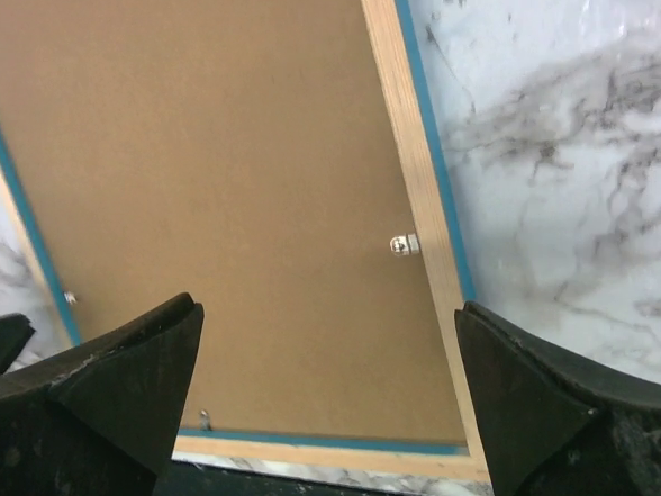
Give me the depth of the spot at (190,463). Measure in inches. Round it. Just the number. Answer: 14
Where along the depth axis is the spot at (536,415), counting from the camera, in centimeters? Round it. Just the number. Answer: 9
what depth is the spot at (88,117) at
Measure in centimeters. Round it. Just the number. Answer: 29
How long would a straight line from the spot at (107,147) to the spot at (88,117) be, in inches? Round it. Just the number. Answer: 1
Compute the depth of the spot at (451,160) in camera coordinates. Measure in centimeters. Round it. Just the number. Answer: 20
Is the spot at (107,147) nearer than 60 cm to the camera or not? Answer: Yes
